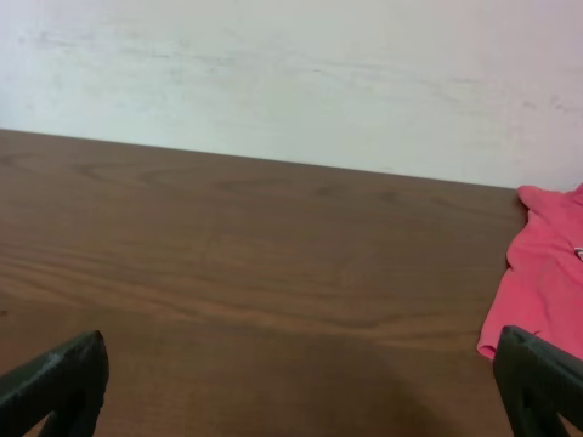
What's the spatial distance between point 196,327 and point 267,276 in centimetres?
8.8
Give me the range from the camera to point 518,95. Use centimetres.
52.0
Please compute the straight-line distance between point 572,344 and point 493,91. Use centimetres.
33.6
How far away from the viewer does point 454,338 sit in centimetres?
33.2
From the camera's viewpoint, is point 196,327 closer in than point 493,91? (yes/no)
yes
Guess how far point 572,344 is from the lens. Use centimetres.
33.5
